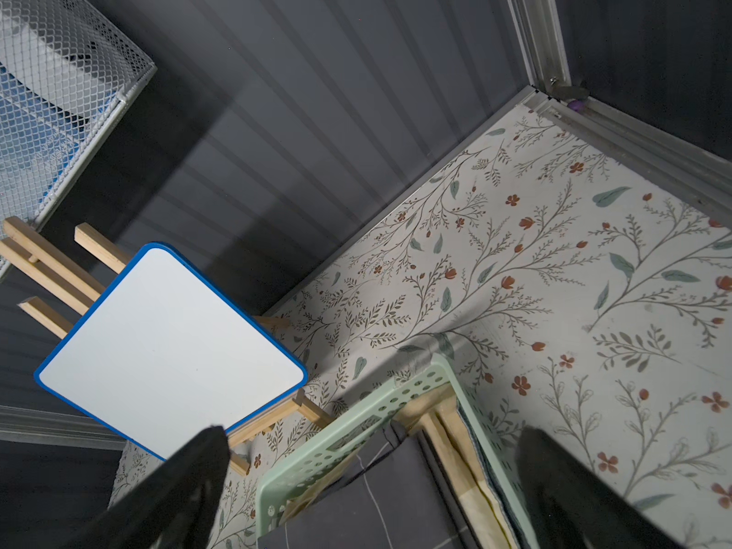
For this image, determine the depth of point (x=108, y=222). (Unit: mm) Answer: Estimated at 481 millimetres.
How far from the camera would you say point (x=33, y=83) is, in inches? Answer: Roughly 10.8 inches from the viewpoint.
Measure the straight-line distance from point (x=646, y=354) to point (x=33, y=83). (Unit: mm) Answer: I'd say 567 millimetres.
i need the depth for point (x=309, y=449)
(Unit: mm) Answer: Point (x=309, y=449) sits about 319 millimetres away.
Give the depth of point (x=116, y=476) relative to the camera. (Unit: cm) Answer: Close to 74.6 centimetres.
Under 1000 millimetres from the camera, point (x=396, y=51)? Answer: Yes
